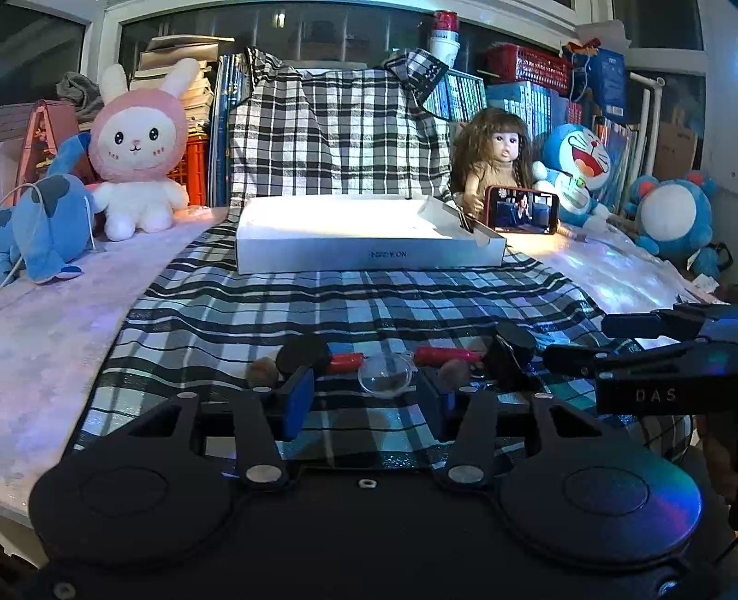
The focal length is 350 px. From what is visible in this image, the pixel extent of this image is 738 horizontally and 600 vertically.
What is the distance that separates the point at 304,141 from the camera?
1.749 ft

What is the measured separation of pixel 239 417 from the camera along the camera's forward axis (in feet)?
0.259

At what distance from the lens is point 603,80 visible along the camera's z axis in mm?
602

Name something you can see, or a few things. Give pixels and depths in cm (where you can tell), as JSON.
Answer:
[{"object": "clear dome", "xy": [385, 376]}, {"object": "red stick", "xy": [344, 363], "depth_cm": 20.5}, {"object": "white tray", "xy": [369, 256], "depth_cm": 34.1}, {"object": "plaid cloth", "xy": [322, 314], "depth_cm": 26.4}, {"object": "black disc", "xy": [301, 354], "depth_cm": 20.0}, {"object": "black cap", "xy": [513, 344], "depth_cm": 20.8}]

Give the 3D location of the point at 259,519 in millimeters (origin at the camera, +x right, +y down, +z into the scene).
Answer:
(-18, 39, 47)

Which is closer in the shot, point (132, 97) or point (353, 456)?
point (353, 456)

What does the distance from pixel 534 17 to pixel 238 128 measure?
2.843 feet

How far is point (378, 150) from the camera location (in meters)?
0.566

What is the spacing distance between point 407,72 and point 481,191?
0.858 feet

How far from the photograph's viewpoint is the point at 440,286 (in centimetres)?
32.0

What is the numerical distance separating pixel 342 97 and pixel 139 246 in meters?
0.417

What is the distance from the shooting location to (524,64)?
24.13 inches

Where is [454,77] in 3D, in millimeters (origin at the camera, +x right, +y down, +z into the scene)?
(194, -470, 639)

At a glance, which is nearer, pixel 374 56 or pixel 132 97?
pixel 132 97

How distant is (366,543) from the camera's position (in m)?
0.043

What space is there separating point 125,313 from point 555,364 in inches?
12.76

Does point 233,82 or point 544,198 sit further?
point 544,198

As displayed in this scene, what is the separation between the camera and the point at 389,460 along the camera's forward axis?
0.146m
